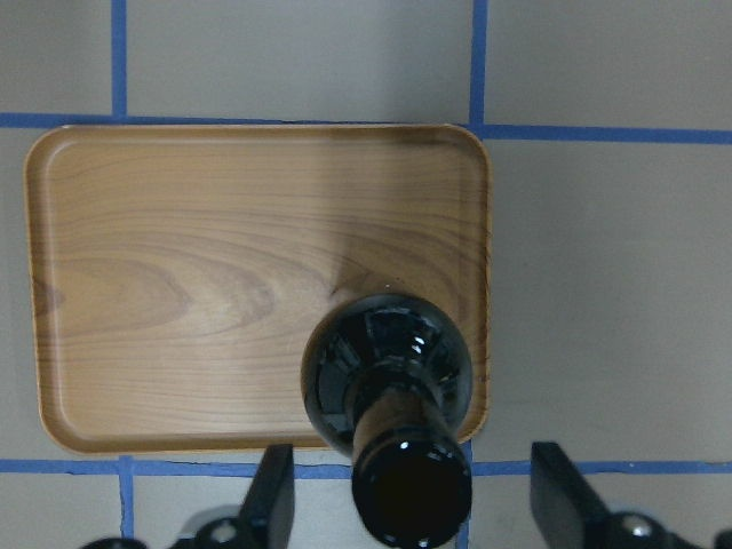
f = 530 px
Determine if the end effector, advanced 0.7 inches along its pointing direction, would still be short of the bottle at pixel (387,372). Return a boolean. True
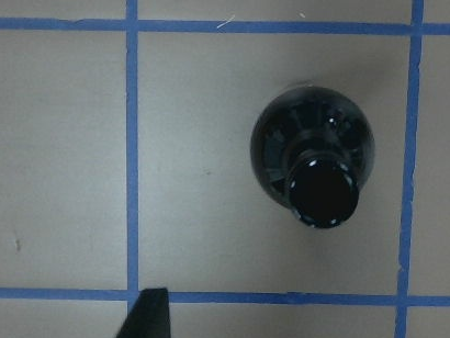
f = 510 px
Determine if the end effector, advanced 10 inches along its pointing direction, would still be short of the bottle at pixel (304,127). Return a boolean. False
